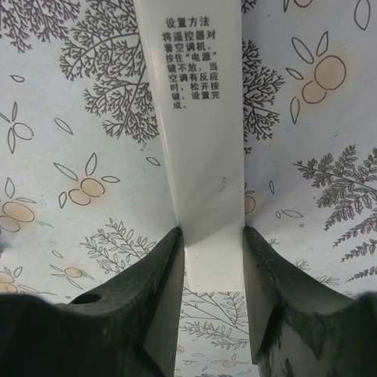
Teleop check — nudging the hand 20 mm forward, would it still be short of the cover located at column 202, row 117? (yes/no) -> No.
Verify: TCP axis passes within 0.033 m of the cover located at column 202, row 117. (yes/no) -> No.
